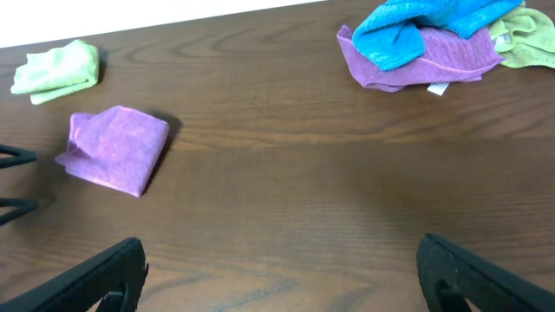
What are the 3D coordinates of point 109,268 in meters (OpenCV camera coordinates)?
(-0.048, 0.033, 0.080)

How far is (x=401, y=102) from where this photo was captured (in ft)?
1.322

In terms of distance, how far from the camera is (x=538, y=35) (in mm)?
384

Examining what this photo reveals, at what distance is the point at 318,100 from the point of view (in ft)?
1.430

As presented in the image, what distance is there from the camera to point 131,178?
0.401 m

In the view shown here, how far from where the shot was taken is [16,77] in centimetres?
56.9

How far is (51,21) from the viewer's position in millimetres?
691

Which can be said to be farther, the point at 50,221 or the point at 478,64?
the point at 50,221

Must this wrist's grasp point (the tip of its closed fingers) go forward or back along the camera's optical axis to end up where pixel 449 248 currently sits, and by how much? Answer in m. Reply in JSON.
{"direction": "back", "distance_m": 0.018}

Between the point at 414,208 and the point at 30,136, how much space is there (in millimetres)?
672

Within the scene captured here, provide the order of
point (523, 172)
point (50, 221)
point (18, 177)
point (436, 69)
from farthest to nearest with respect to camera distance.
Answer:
point (18, 177), point (50, 221), point (436, 69), point (523, 172)

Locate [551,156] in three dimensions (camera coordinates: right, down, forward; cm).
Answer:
(32.1, 0.2, 32.3)

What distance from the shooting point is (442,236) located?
304 millimetres

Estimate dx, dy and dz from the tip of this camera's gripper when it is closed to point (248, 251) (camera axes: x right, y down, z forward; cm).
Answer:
(-3.2, 8.2, 24.4)

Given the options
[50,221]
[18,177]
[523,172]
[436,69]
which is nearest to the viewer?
[523,172]

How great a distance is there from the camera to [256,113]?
44.9cm

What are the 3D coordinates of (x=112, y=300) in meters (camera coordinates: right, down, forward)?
(-0.050, 0.045, 0.086)

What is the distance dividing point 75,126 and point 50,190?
11.9 centimetres

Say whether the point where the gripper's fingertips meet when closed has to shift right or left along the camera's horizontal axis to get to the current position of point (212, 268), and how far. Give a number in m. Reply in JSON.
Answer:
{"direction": "left", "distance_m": 0.074}

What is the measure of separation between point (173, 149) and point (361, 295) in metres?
0.333

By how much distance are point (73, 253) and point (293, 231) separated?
30.8 centimetres

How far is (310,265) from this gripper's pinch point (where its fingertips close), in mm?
243

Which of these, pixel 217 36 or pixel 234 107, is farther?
pixel 217 36

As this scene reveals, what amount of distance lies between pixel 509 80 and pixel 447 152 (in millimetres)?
152

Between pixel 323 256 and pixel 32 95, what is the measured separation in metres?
0.657

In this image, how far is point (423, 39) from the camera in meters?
0.365

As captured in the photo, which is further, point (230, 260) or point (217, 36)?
point (217, 36)
